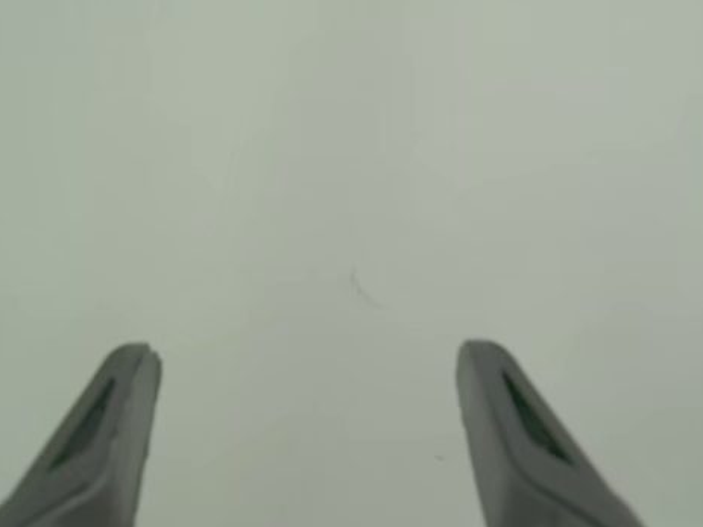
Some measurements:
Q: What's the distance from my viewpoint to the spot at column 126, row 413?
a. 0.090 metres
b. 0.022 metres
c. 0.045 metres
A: a
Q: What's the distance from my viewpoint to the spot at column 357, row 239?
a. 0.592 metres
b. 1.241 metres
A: a
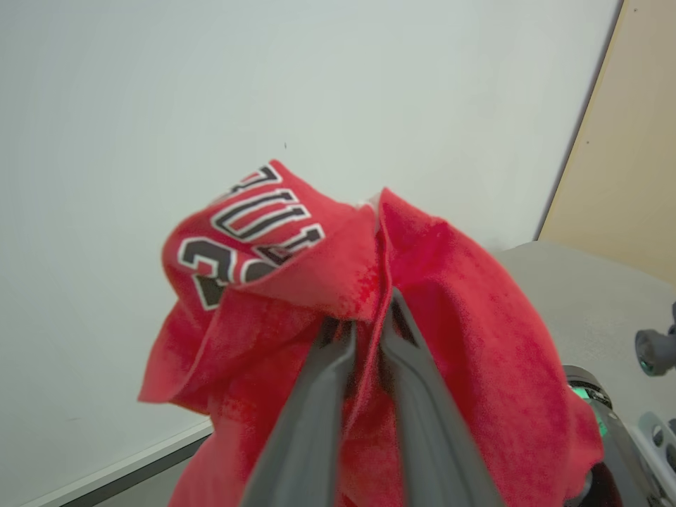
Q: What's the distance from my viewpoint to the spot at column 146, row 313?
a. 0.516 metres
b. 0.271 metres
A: a
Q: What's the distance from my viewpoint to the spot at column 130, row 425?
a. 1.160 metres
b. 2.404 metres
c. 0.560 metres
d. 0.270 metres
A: c
